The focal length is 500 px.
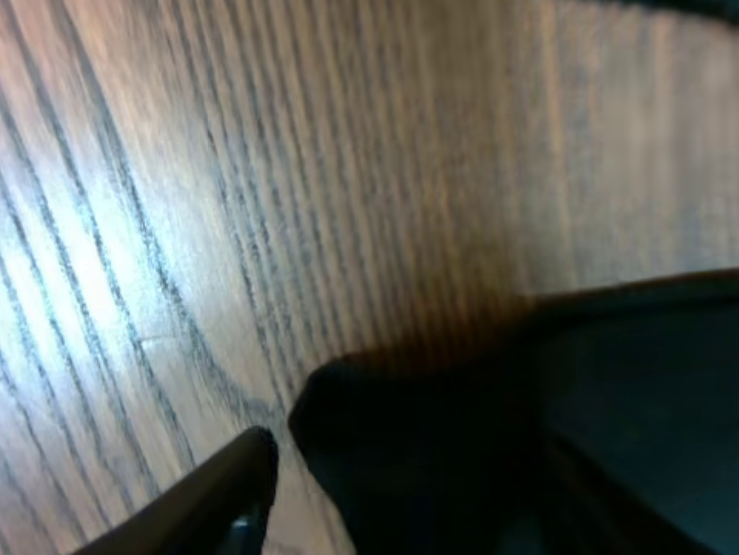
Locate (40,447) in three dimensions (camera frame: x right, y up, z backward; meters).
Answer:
(-0.068, -0.036, -0.109)

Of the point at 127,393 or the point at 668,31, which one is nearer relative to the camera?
the point at 668,31

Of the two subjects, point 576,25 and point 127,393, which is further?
point 127,393

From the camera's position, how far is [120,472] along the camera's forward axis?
0.110 meters

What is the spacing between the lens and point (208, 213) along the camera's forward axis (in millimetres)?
97

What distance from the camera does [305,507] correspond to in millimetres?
109

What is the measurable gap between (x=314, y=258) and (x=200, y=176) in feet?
0.084

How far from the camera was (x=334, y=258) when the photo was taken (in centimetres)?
9.7

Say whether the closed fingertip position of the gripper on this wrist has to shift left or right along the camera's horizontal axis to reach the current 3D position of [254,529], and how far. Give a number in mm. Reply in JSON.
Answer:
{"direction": "left", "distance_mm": 26}

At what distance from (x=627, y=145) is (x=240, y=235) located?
7.4cm

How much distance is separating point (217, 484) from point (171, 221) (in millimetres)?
50

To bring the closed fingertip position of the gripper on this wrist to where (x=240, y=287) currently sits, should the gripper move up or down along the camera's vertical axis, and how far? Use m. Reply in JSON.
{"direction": "up", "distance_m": 0.032}

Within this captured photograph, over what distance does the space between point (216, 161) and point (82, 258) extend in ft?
0.107

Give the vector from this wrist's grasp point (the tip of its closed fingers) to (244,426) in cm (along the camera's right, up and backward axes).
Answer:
(-3.2, 0.3, -1.1)

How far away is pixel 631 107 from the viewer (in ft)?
0.287

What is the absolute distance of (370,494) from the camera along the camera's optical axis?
0.334 ft

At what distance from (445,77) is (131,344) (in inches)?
3.13

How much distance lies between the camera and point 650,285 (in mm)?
94

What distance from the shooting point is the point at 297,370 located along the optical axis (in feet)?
0.335

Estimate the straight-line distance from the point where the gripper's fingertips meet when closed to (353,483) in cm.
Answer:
1.4

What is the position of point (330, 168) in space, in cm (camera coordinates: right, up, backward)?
(-0.7, 2.0, -9.3)

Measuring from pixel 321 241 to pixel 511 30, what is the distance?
0.051 m

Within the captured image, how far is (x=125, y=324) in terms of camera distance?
0.102 metres

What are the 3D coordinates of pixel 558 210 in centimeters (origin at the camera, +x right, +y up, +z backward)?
(3.6, 1.3, -9.2)
